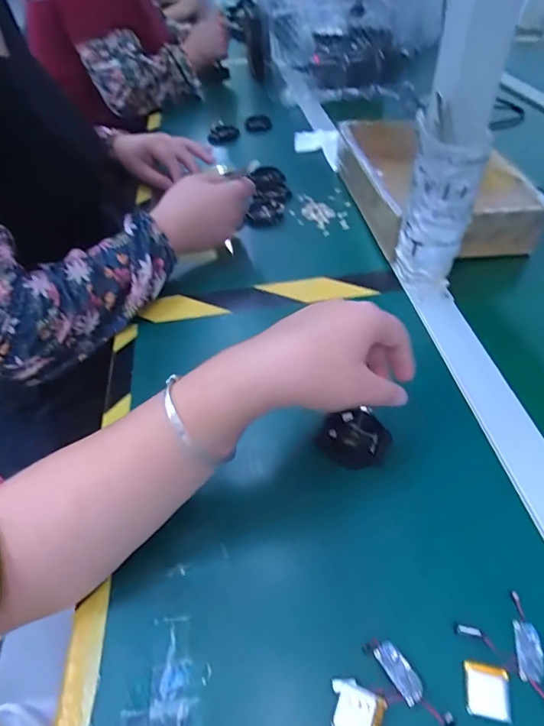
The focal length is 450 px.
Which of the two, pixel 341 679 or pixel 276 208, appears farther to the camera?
pixel 276 208

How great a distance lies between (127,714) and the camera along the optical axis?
241mm

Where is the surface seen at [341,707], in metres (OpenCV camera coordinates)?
(0.036, 0.179, 0.235)

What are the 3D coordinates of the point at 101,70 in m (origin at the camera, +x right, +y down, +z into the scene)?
(-0.342, -0.586, 0.903)

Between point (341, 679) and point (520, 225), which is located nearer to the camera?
point (341, 679)

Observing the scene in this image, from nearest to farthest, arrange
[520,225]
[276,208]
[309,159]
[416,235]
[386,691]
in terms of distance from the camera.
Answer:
[386,691], [416,235], [520,225], [276,208], [309,159]

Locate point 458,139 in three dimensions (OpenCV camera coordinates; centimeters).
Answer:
(14.8, -17.8, 35.9)

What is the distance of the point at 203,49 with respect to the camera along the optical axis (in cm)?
103.8

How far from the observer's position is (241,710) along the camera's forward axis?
24.0 cm

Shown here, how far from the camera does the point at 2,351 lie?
1.254 feet

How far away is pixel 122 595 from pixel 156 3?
1.585 meters

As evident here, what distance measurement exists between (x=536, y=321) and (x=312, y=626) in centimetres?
82.0

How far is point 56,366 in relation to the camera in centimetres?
43.1

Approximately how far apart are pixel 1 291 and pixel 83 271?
76 millimetres

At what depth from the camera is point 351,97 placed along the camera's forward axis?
2.848 feet

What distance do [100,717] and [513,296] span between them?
0.910 m

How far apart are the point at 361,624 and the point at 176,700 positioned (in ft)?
0.366

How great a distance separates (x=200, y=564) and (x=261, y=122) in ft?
2.657

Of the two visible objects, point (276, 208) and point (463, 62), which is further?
point (276, 208)

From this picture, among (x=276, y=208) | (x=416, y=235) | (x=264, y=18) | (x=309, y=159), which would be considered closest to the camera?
(x=416, y=235)

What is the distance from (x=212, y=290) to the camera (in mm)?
504

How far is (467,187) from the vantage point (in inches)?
15.31

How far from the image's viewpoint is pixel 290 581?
289mm
